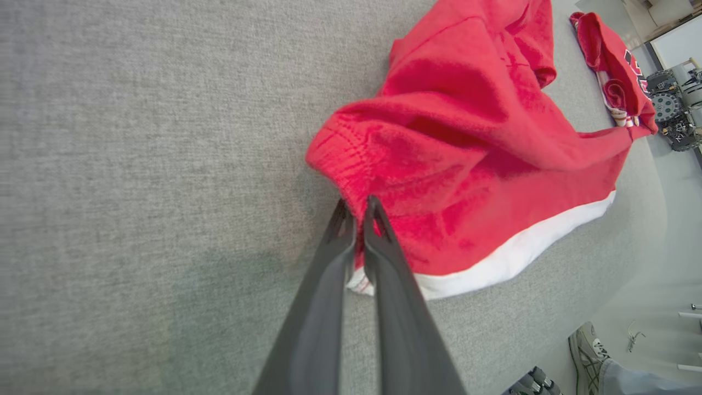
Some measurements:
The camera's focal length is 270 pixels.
In this image, the depth of pixel x=237, y=233 is roughly eleven centimetres.
Seen from the camera, pixel x=248, y=41 lies at a depth of thirteen centimetres.
The camera depth at pixel x=604, y=76 is thirty-five centimetres.
Pixel x=471, y=221 is more remote from the camera than pixel x=86, y=24 by six centimetres.
